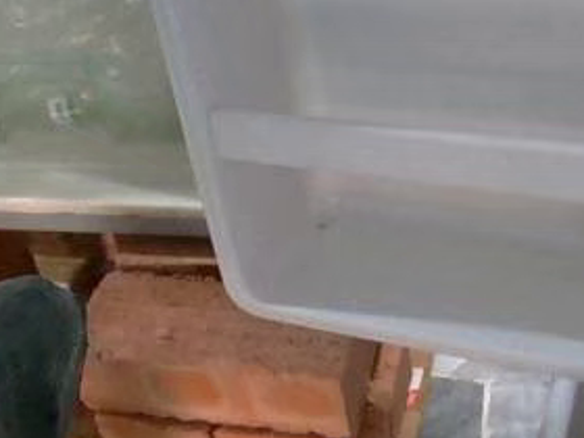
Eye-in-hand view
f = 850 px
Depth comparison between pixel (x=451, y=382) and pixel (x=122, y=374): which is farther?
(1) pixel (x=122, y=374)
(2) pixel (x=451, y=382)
(2) pixel (x=451, y=382)
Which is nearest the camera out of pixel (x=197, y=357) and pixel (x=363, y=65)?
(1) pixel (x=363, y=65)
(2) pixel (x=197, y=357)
(1) pixel (x=363, y=65)
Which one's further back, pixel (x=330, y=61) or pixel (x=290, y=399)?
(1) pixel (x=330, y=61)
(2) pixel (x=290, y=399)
(2) pixel (x=290, y=399)
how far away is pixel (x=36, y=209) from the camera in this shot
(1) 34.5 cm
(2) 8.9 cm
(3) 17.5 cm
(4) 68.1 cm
(4) 68.1 cm
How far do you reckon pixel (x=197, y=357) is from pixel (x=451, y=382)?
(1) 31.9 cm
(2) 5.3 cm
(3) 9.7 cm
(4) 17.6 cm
(1) 31.9 cm
